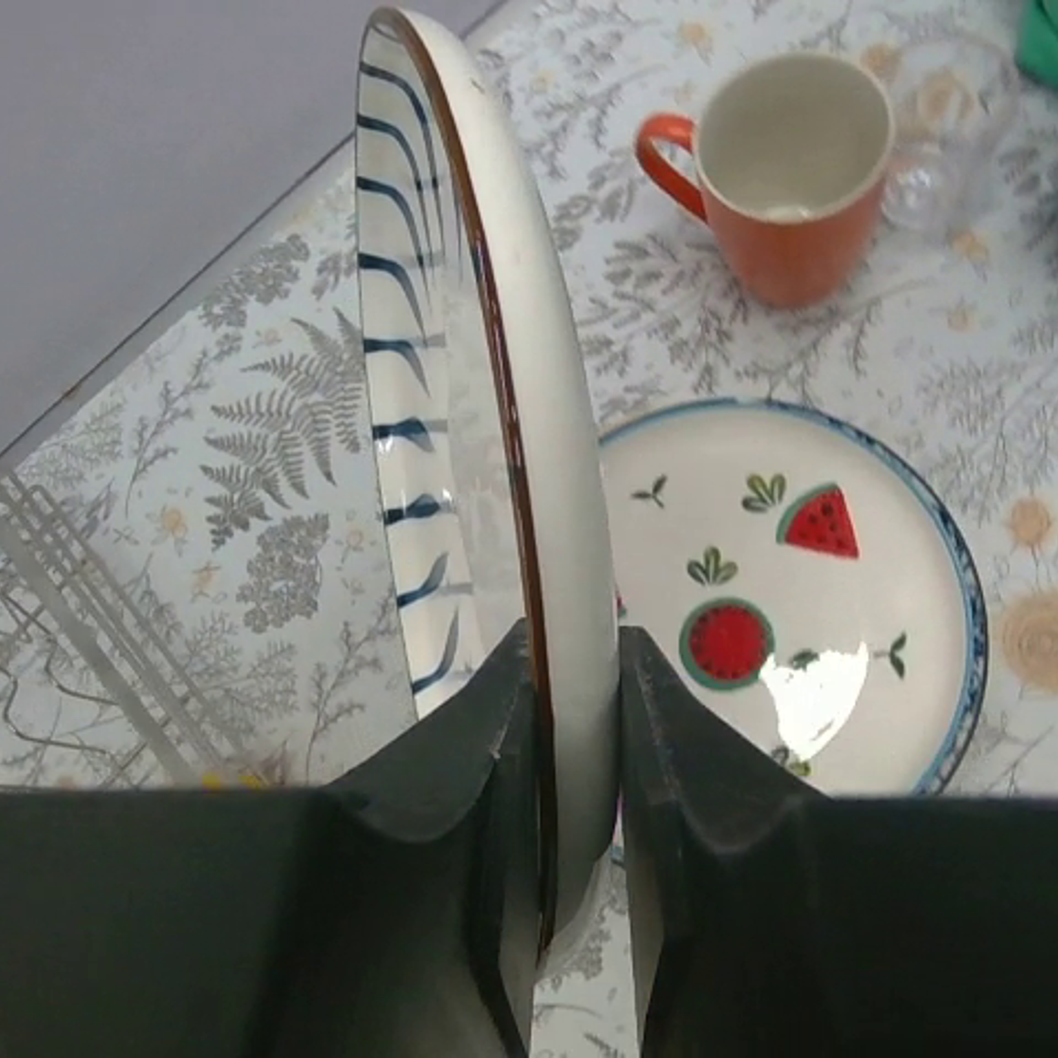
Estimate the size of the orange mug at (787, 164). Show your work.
Actual span ≈ 8.8 cm
Endpoints: (712, 229), (881, 84)
Span in pixels = √((881 − 712)² + (229 − 84)²) = 223 px
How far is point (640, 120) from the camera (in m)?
0.492
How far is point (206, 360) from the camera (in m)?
0.527
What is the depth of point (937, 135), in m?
0.447
